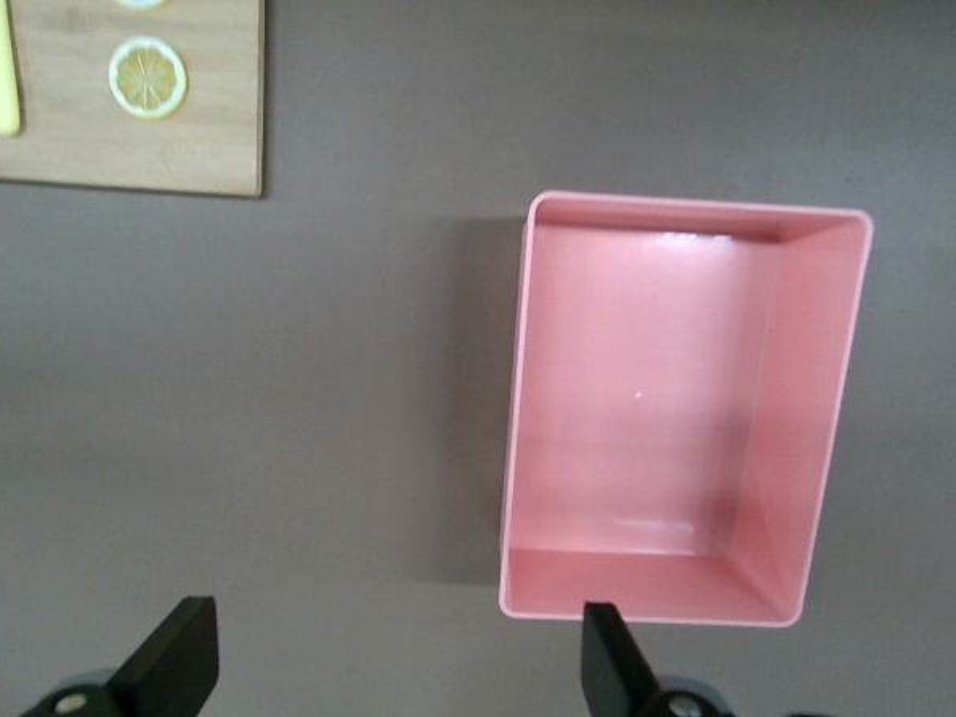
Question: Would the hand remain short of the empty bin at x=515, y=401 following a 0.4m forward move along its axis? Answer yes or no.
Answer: no

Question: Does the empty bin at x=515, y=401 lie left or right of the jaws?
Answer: right

